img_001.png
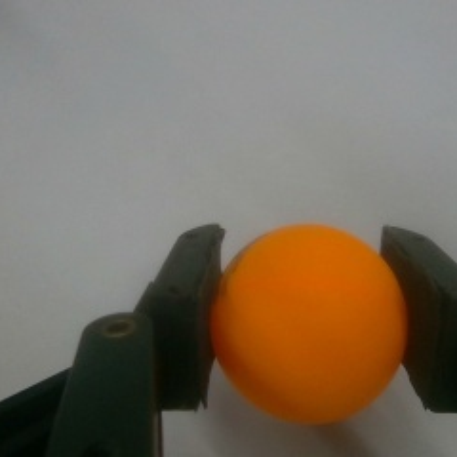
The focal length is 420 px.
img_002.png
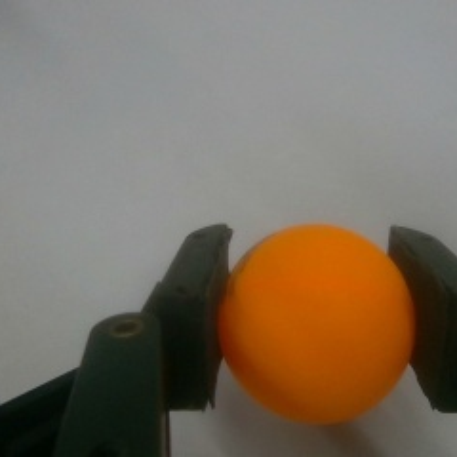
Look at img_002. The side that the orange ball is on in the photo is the right.
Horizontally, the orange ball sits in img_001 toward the right.
